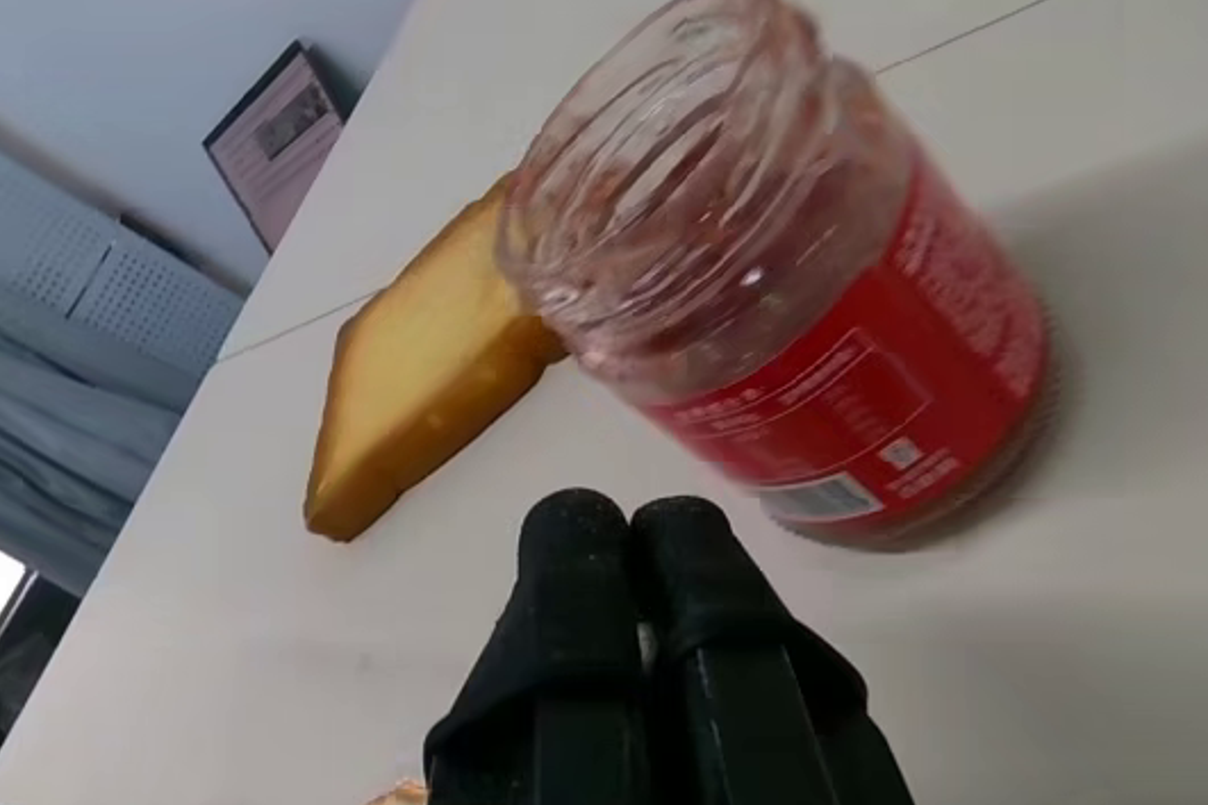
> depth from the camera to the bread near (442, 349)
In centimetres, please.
29.6 cm
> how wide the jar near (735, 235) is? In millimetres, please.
51 mm
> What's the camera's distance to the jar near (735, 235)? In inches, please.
4.3 in
